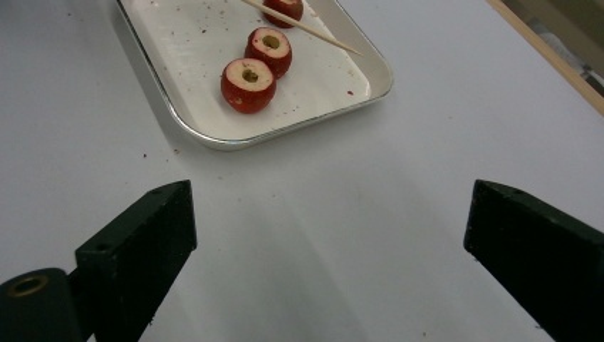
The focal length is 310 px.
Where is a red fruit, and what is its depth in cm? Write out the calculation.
Location: (248, 84)
Opposite edges: (221, 86), (275, 86)
Size in the image = 275 − 221 = 54 px
Physical size ≈ 3.0 cm
Depth = focal length × physical size ÷ size in the image = 310 × 3.0 ÷ 54 = 17.2 cm
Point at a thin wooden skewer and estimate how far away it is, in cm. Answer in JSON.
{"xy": [282, 16], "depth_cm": 21.6}
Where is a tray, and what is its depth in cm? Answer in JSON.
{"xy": [190, 32], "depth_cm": 20.0}
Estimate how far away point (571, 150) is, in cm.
27.1
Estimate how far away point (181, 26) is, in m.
0.20
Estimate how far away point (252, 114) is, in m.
0.18
